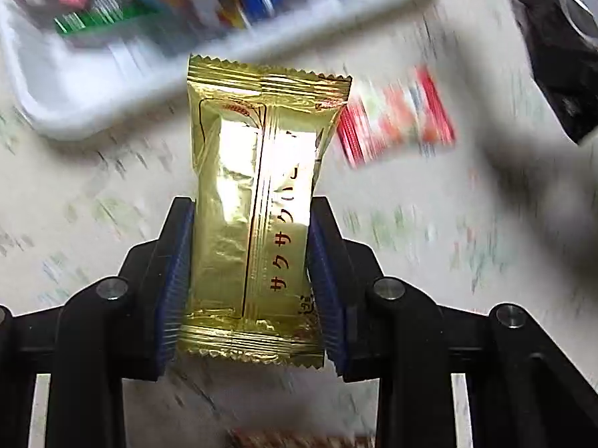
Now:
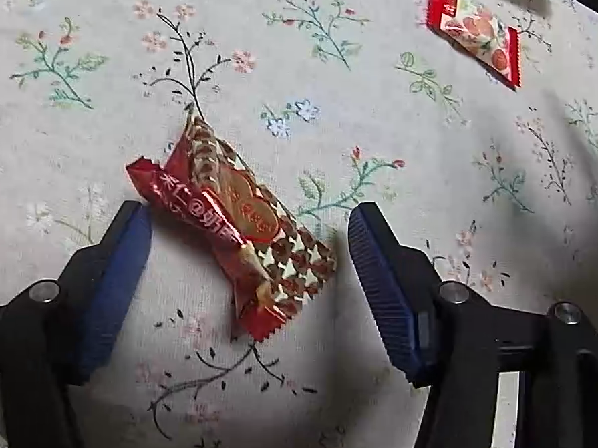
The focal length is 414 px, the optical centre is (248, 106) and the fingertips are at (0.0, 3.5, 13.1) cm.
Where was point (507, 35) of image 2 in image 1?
[423, 93]
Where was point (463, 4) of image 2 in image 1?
[370, 105]
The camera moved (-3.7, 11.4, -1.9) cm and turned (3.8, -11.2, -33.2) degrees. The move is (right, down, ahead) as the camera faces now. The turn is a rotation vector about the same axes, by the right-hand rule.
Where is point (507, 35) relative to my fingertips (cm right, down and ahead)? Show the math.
Same point in image 1: (423, 93)
Lens distortion: too large to triangulate
Estimated depth ≈ 21.1 cm
Right of the camera ≈ 15.6 cm
Down from the camera ≈ -4.2 cm
From the fingertips = (right, down, depth) − fingertips = (15.6, -4.2, 21.1) − (0.0, 3.5, 13.1) = (15.6, -7.7, 8.0) cm
Between the fingers? no
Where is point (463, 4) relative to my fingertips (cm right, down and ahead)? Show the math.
Same point in image 1: (370, 105)
Lens distortion: noticeable, but triangulation still works here
Without the rotation = (370, 105) rotated by (-3.8, 11.2, 33.2) degrees = (431, 229)
Shift in y = 229 − 4 = 225 px
Pixels from centre = 229 − 106 = 123 px
Depth = (focal length × move down − pixels from centre × move ahead) ÷ shift = (414 × 11.4 − 123 × (-1.9)) ÷ 225 = (4719.6 − (-233.7)) ÷ 225 = 4953.3 ÷ 225 = 22.0 cm
Right of the camera ≈ 12.9 cm
Down from the camera ≈ -6.1 cm
From the fingertips = (right, down, depth) − fingertips = (12.9, -6.1, 22.0) − (0.0, 3.5, 13.1) = (12.9, -9.6, 8.9) cm
Between the fingers? no
